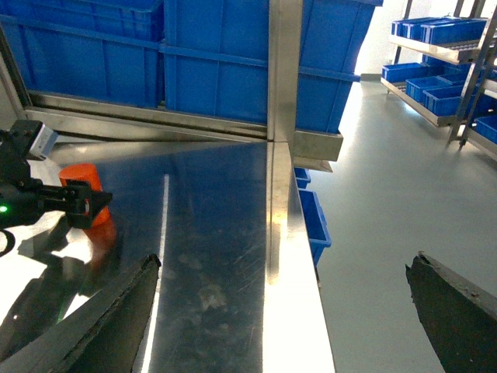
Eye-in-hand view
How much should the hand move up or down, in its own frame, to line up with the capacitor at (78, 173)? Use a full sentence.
The up/down offset of the capacitor at (78, 173) from the tool axis, in the tool frame, is 119 millimetres down.
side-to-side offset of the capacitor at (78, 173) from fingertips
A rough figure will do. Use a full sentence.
To be in line with the capacitor at (78, 173), the fingertips should slide 251 millimetres left.
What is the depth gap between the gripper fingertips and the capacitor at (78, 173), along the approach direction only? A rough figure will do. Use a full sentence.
The remaining forward travel before the fingers are even with the capacitor at (78, 173) is 301 millimetres.
